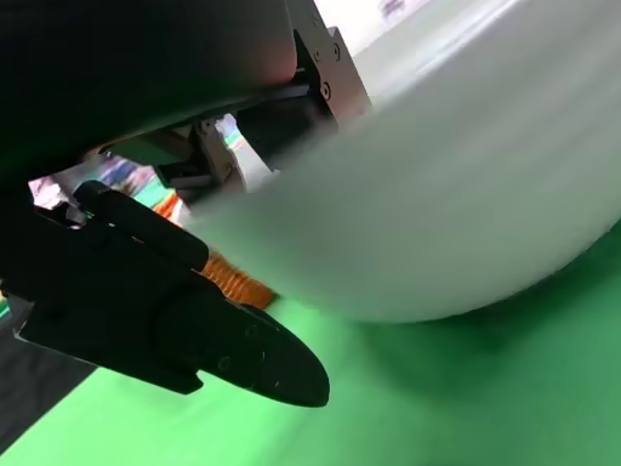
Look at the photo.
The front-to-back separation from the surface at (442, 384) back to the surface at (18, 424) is 55.3 cm.
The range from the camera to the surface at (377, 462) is 15.9 cm.
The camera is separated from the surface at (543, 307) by 16.5 cm.
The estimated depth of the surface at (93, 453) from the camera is 30.5 cm.
